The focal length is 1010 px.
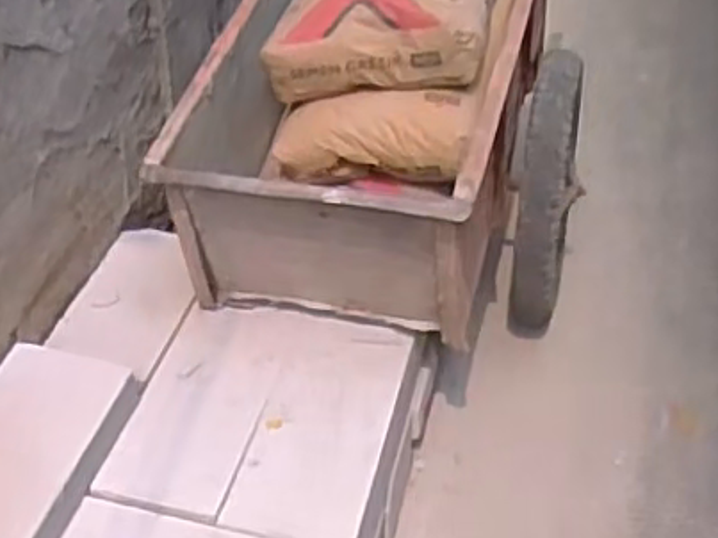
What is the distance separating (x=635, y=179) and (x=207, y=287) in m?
1.162

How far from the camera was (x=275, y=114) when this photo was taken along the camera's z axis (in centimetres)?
181.8

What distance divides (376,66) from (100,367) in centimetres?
63.5

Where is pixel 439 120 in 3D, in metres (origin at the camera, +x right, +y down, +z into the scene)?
(0.127, -0.237, 1.600)

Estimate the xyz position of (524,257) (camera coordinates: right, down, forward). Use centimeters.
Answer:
(29.2, -2.1, 179.0)

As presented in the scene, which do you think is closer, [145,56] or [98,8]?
[98,8]

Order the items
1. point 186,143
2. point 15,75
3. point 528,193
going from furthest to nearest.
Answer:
point 528,193 → point 186,143 → point 15,75

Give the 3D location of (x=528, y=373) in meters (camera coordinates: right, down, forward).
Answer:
(0.331, 0.204, 1.993)

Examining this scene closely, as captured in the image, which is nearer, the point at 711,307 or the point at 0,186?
the point at 0,186

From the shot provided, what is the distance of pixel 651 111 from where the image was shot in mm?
2543

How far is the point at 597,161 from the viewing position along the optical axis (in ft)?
7.909

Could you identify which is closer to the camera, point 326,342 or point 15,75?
point 15,75

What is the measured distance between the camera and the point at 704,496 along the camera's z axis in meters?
1.756

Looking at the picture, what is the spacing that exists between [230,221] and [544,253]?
1.848 feet

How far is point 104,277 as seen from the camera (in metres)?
1.766

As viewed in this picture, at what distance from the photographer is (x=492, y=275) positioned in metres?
2.167

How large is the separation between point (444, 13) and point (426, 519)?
840mm

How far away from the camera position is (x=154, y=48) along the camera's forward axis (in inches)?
70.75

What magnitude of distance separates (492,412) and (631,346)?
33.1 cm

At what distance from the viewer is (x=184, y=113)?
1.572 metres

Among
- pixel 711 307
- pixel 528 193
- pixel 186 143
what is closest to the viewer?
pixel 186 143

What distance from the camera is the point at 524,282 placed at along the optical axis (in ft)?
5.952

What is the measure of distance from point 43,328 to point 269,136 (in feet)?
1.710
